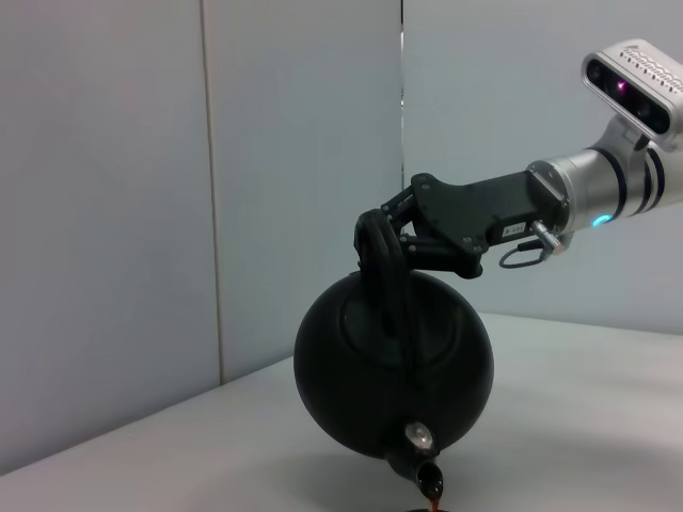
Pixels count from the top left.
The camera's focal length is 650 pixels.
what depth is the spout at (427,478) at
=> 34.6 cm
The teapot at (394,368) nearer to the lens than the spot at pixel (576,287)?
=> Yep
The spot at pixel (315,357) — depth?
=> 38.5 cm
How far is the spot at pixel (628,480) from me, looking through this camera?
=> 44.0 cm
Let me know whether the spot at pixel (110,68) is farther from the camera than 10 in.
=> Yep
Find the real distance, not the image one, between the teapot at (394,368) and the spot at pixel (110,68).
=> 34.6 cm
